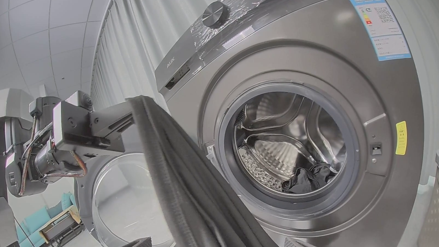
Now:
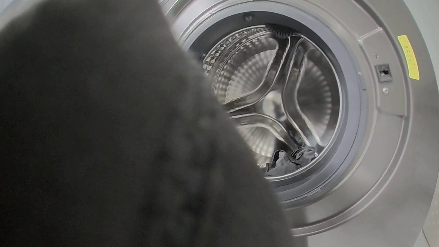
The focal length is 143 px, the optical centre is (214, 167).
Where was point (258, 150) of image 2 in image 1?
[283, 161]
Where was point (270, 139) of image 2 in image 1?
[293, 152]
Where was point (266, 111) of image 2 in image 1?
[291, 129]
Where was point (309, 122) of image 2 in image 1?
[326, 141]
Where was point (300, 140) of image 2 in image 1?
[318, 157]
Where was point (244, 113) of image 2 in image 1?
[272, 132]
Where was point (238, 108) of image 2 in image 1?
[267, 128]
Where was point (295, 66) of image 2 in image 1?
hidden
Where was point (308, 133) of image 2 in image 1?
[325, 151]
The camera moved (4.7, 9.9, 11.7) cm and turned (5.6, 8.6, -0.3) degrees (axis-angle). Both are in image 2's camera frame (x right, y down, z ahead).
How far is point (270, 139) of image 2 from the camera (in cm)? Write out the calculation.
In image 1: (293, 152)
Lens distortion: too large to triangulate
Depth: about 47.5 cm
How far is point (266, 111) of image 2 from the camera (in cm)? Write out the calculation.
In image 1: (291, 129)
Lens distortion: too large to triangulate
Depth: about 43.6 cm
